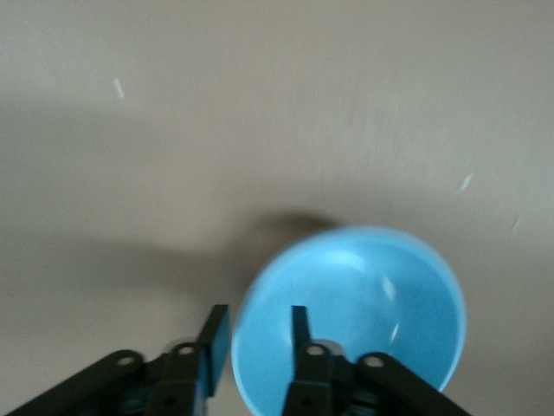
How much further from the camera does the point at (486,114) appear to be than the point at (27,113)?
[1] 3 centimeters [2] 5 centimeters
[2]
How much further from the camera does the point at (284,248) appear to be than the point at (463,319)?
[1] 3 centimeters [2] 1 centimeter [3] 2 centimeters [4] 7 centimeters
[1]
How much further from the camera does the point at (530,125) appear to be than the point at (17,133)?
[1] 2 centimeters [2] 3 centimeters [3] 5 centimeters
[3]
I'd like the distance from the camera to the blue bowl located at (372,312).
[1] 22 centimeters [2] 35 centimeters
[1]
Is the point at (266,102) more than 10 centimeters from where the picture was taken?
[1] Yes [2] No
[1]
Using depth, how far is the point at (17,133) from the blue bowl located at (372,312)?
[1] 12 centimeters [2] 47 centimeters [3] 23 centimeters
[3]
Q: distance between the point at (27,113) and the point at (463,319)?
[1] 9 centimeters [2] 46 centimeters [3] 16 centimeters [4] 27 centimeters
[4]
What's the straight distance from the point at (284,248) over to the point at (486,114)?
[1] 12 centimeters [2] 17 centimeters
[2]
